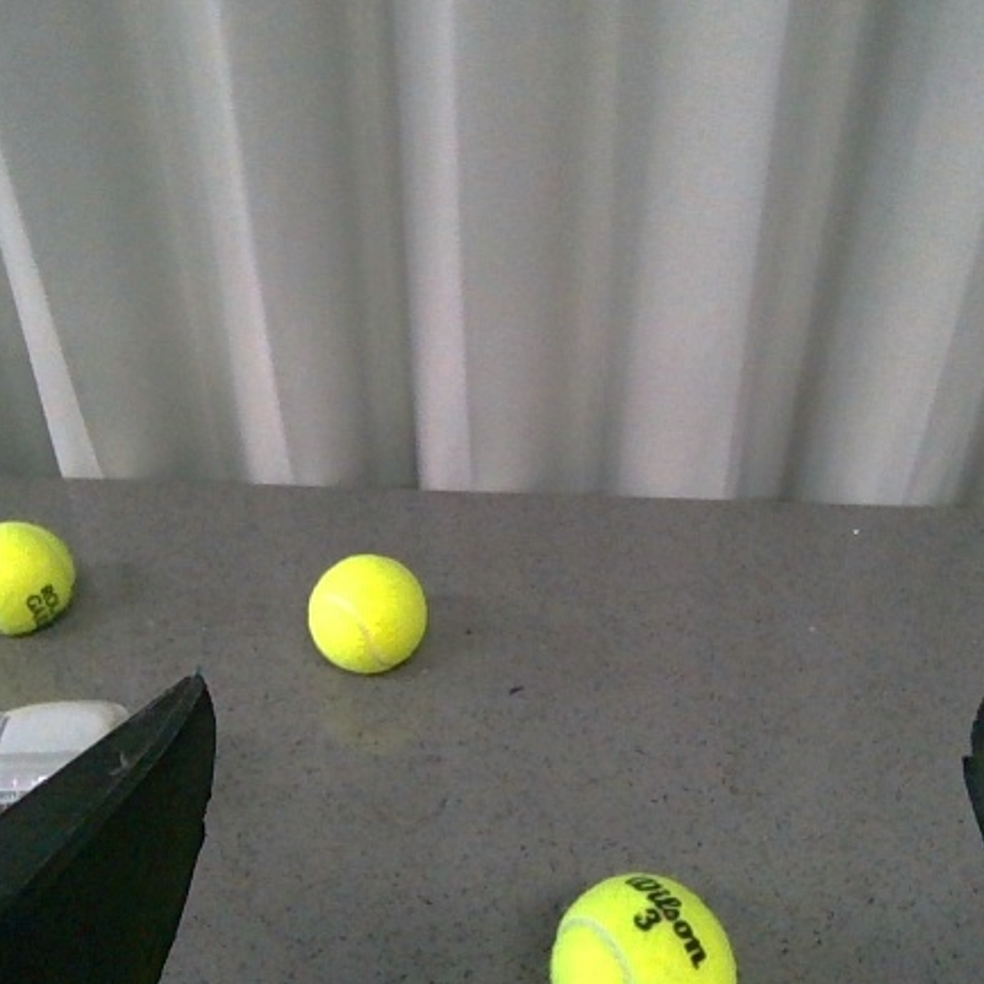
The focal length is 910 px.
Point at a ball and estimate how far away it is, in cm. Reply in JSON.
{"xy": [641, 951], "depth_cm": 30.9}
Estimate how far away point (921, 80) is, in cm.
56.5
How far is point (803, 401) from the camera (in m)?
0.70
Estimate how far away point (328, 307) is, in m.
0.65
